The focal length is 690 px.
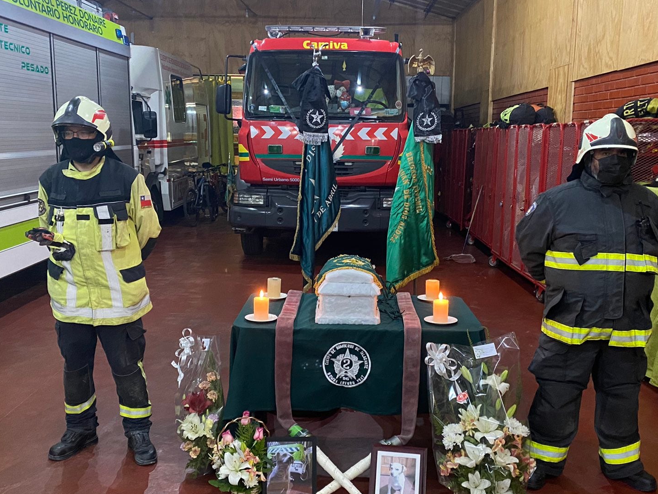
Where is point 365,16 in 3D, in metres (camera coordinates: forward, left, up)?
(18.79, -0.98, 6.14)

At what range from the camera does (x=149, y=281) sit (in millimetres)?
7892

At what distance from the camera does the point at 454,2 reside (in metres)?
16.6

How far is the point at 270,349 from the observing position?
3.40 meters

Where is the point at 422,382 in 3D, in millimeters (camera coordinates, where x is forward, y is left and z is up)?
(3456, -472, -688)

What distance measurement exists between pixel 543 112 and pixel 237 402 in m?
6.67

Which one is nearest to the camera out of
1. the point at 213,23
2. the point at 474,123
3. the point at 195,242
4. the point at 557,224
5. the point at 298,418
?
the point at 557,224

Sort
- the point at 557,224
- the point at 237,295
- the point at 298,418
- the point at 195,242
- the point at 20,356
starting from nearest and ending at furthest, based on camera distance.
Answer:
the point at 557,224 < the point at 298,418 < the point at 20,356 < the point at 237,295 < the point at 195,242

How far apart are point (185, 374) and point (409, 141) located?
2.09 metres

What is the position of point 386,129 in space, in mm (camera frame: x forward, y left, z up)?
(8232, -674, 1381)

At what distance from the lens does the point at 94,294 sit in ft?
11.3

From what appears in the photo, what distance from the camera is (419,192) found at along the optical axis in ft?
14.8

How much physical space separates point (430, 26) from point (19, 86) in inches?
556

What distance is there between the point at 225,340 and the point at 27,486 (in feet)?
8.11

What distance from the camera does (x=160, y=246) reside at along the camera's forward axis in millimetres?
10460

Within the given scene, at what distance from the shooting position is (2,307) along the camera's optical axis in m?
6.68

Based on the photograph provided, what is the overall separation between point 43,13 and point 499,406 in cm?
606

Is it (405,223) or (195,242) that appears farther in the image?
(195,242)

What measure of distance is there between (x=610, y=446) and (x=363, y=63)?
241 inches

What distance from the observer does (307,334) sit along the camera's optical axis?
3371 millimetres

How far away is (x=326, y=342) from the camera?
3.38 meters

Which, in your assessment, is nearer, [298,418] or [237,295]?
[298,418]
